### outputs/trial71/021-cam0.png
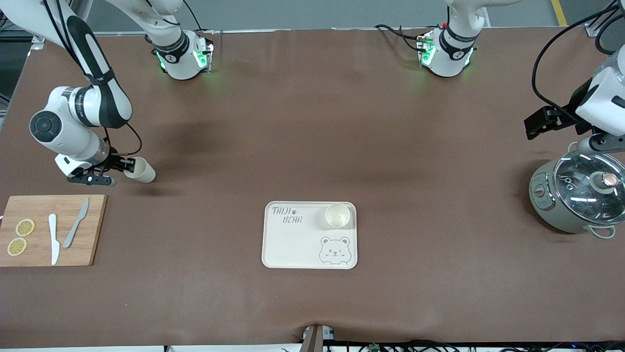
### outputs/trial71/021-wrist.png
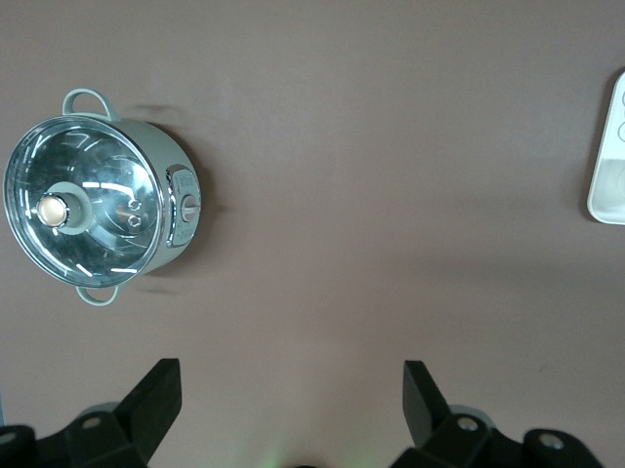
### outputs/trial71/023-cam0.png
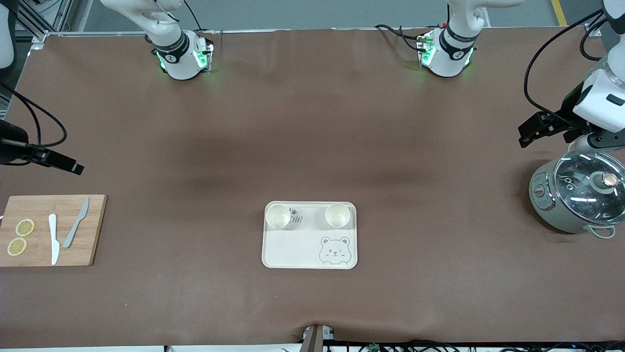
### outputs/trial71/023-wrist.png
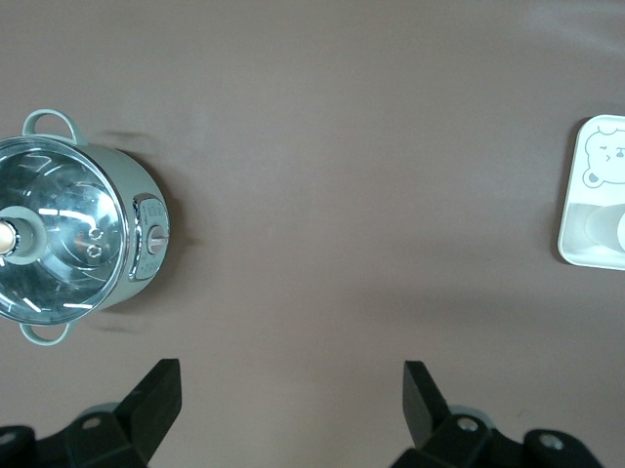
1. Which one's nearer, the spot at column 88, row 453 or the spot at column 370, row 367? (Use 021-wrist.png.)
spot at column 88, row 453
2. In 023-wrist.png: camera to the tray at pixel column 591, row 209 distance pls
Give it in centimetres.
56.0
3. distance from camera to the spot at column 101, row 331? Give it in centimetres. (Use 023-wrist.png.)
62.8
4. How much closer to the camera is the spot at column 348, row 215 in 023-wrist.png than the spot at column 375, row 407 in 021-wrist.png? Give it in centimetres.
9.0
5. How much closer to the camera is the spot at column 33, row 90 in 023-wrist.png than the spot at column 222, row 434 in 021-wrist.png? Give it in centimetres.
14.1
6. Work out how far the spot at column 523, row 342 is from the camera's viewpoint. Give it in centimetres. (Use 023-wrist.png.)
59.1
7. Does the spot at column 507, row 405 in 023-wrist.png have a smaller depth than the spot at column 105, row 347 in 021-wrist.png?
yes
